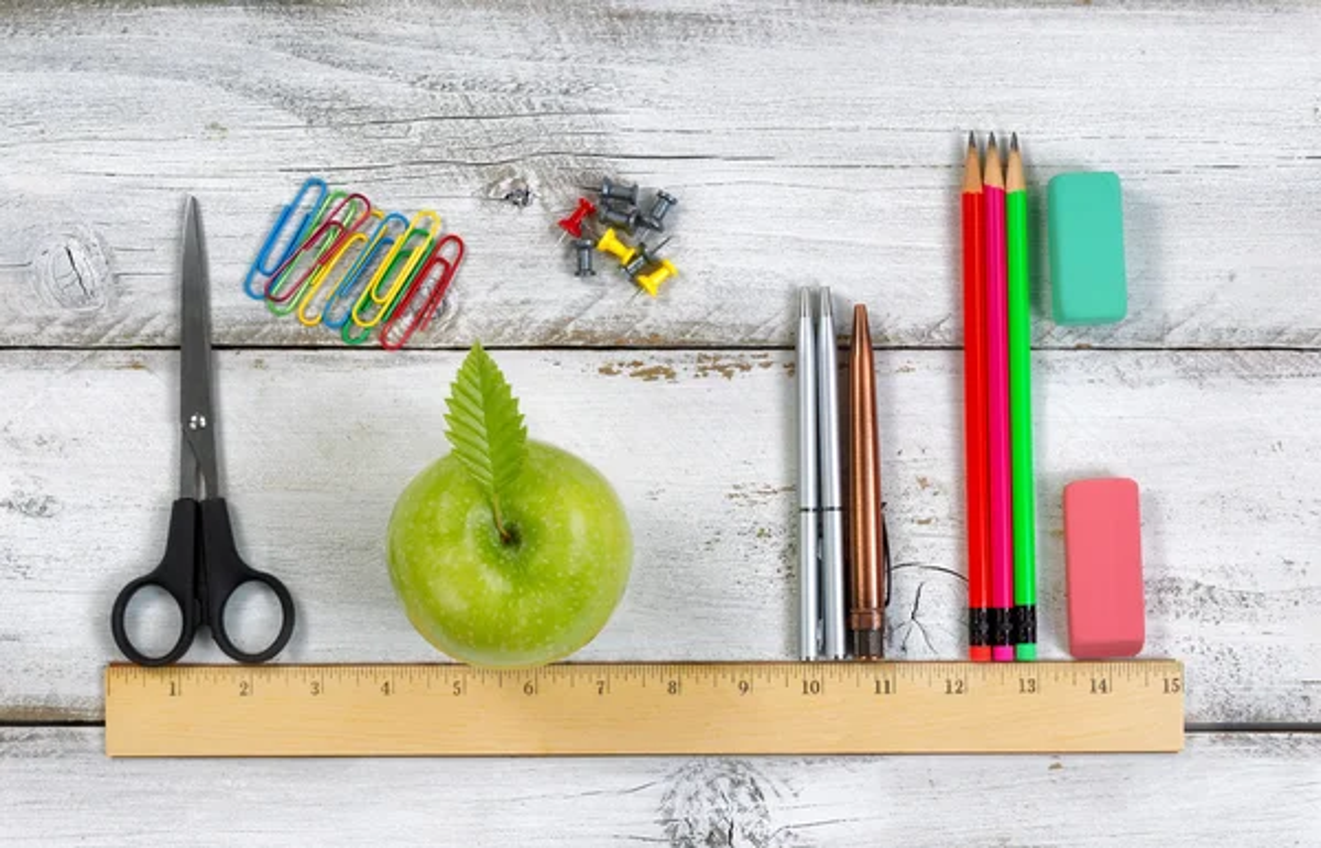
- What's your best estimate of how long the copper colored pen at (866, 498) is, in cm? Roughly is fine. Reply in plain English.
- Judging from the image, the copper colored pen at (866, 498) is about 13 cm long.
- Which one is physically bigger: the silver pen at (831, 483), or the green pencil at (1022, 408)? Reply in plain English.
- If the silver pen at (831, 483) and the green pencil at (1022, 408) were placed side by side, the bigger would be the green pencil.
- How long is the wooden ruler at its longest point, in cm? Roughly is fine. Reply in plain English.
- The longest side of the wooden ruler is approximately 39 cm.
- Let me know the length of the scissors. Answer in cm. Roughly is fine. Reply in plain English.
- End to end, the scissors spans about 16 cm.
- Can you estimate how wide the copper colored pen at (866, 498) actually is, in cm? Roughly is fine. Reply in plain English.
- The estimated width of the copper colored pen at (866, 498) is 1 cm.
